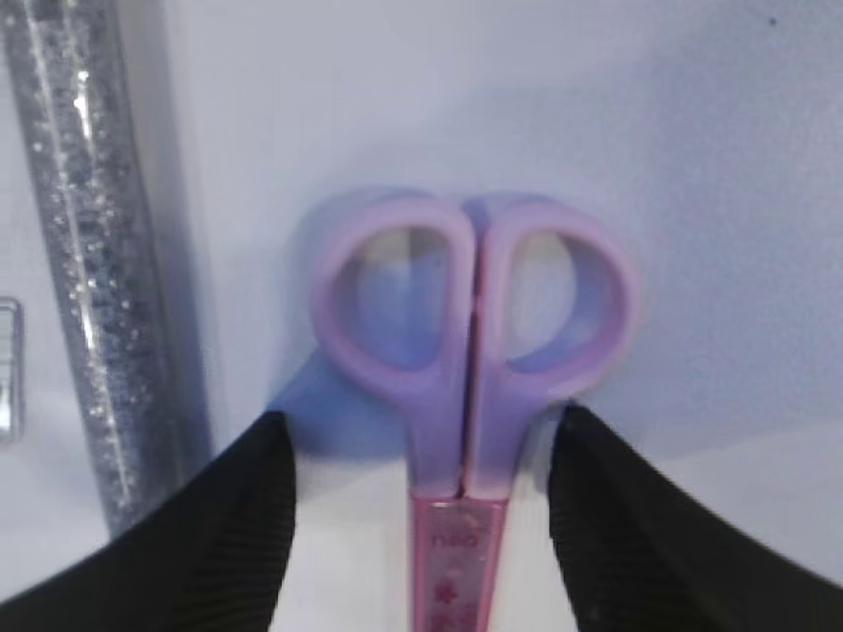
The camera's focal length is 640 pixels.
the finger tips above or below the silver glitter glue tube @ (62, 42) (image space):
below
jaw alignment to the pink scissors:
0.9 centimetres to the right; 0.8 centimetres up
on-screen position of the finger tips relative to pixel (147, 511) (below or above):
above
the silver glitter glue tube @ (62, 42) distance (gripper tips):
8.2 centimetres
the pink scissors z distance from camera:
11.3 centimetres
